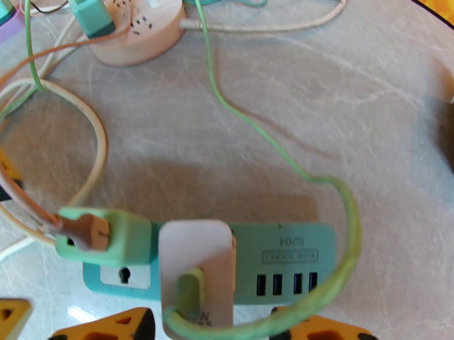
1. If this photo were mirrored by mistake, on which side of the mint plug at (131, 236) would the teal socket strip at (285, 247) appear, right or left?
Left
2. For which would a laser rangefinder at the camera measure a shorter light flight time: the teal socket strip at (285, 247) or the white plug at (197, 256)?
The white plug
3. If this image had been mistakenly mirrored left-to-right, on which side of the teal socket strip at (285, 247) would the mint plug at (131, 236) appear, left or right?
Right
